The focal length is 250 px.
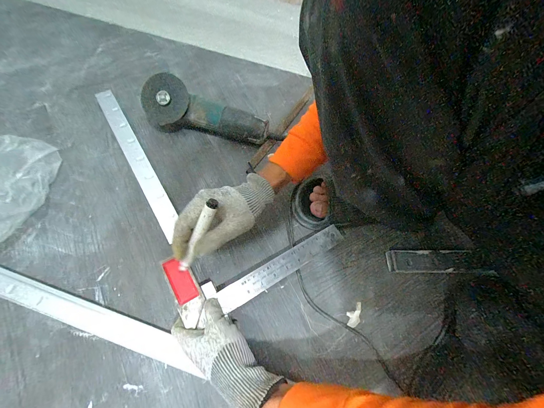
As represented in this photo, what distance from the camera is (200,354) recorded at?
1.023 feet

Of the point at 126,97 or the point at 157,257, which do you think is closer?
the point at 157,257

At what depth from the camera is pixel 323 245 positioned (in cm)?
45.2

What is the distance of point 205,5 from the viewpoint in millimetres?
824

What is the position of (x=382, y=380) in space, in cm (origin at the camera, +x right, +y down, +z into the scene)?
(18.4, 29.5, 41.1)

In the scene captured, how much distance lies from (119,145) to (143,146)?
0.057 metres

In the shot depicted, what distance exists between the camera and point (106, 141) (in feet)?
1.810

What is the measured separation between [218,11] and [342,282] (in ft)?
3.125

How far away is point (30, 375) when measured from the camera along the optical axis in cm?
38.3

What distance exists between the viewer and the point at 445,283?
1.528 ft

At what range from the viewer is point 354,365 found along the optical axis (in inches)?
16.46

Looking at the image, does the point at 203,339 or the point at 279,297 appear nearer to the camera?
the point at 203,339

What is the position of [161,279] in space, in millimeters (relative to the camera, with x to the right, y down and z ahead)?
(-204, 139, 452)

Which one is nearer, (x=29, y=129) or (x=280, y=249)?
(x=280, y=249)

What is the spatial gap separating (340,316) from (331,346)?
0.169 feet

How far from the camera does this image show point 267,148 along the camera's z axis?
56.0 cm

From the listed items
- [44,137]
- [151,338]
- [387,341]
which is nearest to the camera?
[151,338]

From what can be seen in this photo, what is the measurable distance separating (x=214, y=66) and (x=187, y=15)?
0.986ft

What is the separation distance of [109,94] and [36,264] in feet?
1.334

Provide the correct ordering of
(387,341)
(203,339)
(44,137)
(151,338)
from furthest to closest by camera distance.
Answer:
(44,137) → (387,341) → (151,338) → (203,339)

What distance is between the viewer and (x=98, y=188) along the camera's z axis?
51.4cm

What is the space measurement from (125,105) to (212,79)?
9.00 inches

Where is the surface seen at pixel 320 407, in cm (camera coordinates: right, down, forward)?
(4.6, 19.4, 23.5)
